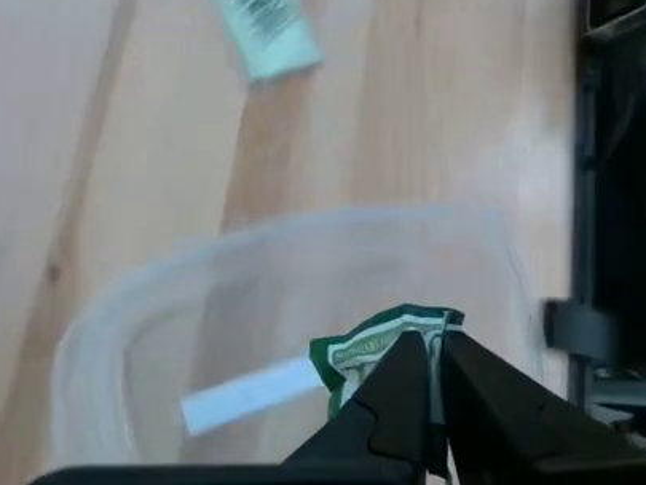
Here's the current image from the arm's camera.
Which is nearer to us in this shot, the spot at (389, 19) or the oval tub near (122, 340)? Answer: oval tub near (122, 340)
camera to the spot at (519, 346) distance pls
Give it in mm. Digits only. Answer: 242
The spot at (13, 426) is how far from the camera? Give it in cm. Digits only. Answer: 15.2
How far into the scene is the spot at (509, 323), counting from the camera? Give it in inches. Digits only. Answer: 9.5
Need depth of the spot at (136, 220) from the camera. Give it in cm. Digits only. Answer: 17.5
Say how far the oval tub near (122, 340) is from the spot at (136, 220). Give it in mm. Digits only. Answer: 38
